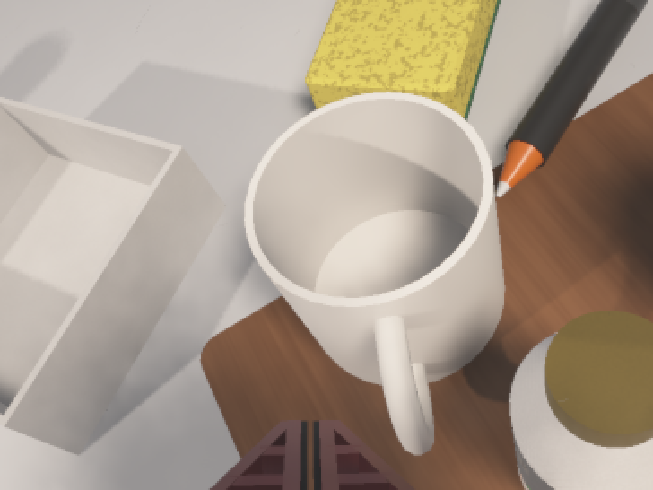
[request] How far off is the bottle at pixel 605,415 from whoever took this picture?
1) 13.2in
2) 2.7in
3) 6.0in
[reply] 3
[request] am i right that the tray at pixel 31,262 is further from camera than the mug at pixel 379,232
1) No
2) Yes
[reply] 2
[request] Which is the far one, the spot at pixel 639,185 or the spot at pixel 510,51?
1) the spot at pixel 510,51
2) the spot at pixel 639,185
[reply] 1
[request] distance from camera to the sponge at pixel 413,13?
1) 12.6in
2) 21.3in
[reply] 1
[request] What's the distance between the marker at pixel 571,83 and the spot at pixel 585,417?
1) 4.0in
2) 13.7in
3) 7.4in
[reply] 3
[request] nearer the camera? the marker at pixel 571,83 or the spot at pixel 585,417
1) the marker at pixel 571,83
2) the spot at pixel 585,417
[reply] 2
[request] How far apart are the sponge at pixel 413,13 and the tray at pixel 31,262 in real space, point to point?
1) 9.0in
2) 17.4in
[reply] 1
